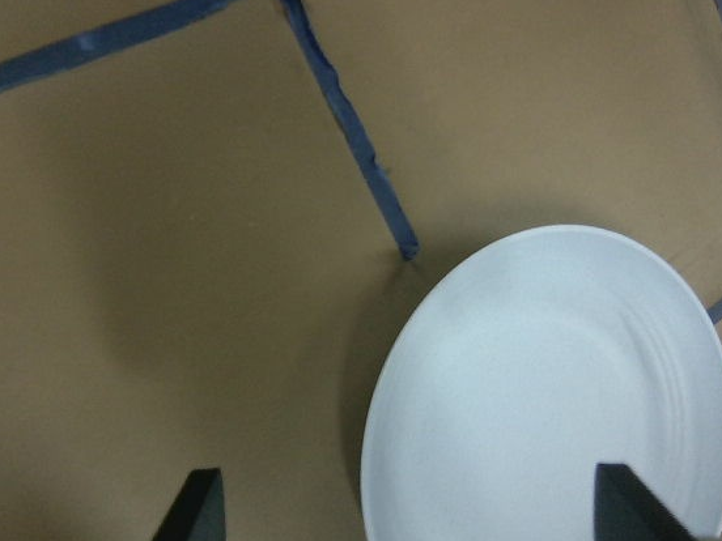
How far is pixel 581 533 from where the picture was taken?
30.4 cm

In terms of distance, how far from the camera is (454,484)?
279 millimetres

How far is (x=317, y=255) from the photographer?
261 mm

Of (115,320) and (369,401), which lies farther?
(369,401)

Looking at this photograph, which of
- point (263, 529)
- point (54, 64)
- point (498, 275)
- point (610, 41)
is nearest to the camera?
point (54, 64)

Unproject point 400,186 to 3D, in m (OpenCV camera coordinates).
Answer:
(0.018, -0.038, 0.273)

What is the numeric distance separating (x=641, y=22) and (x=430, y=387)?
22.1cm

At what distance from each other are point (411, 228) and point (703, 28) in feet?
0.68

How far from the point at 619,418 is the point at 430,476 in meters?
0.11

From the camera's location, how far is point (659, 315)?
32.1 cm

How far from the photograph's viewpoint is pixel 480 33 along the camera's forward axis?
0.28 metres

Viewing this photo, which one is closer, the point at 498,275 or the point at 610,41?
the point at 498,275

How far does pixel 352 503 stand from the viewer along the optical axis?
270 mm

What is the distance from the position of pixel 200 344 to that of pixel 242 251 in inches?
1.62

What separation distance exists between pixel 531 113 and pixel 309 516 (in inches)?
8.41

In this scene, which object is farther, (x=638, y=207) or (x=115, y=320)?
(x=638, y=207)

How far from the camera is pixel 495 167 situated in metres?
0.29

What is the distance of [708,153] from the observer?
13.14 inches

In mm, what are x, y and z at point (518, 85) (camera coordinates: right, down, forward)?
(76, -89, 292)

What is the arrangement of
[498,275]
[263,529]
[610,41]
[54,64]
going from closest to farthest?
[54,64], [263,529], [498,275], [610,41]

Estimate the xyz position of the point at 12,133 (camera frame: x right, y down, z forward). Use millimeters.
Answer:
(-127, -50, 219)

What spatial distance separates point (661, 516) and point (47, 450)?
0.21 metres

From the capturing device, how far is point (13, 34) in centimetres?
21.9
